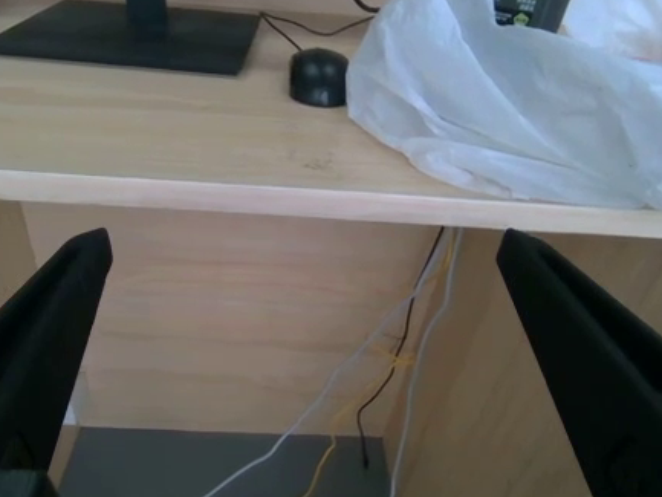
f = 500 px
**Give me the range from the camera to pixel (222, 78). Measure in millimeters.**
412 mm

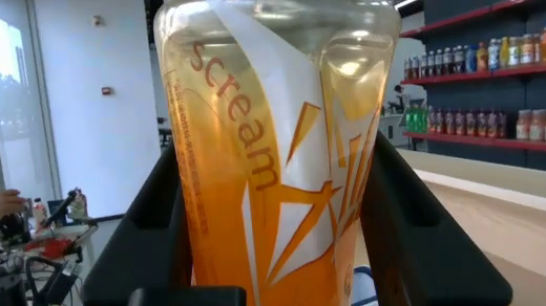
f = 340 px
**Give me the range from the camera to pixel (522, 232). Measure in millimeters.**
544 mm

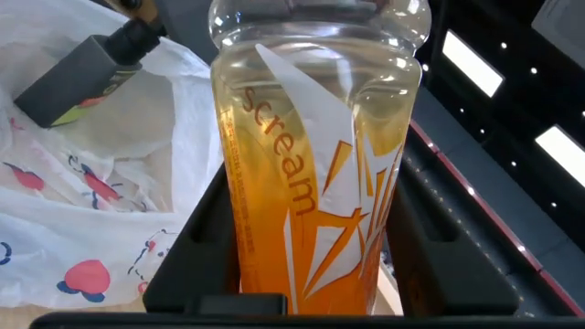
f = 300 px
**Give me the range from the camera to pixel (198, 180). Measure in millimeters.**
305 mm

